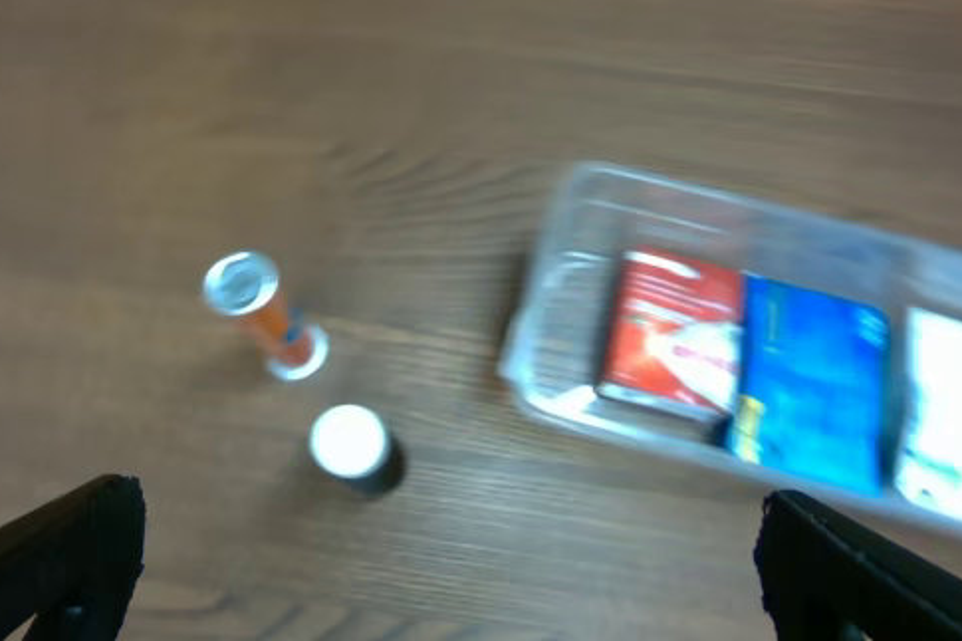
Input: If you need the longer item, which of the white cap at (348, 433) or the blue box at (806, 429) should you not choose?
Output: The white cap
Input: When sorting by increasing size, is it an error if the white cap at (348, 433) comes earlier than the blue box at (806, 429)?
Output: No
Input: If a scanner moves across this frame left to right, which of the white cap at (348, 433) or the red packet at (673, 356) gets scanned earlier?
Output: The white cap
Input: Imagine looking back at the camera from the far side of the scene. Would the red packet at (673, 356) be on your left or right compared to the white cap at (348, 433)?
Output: Left
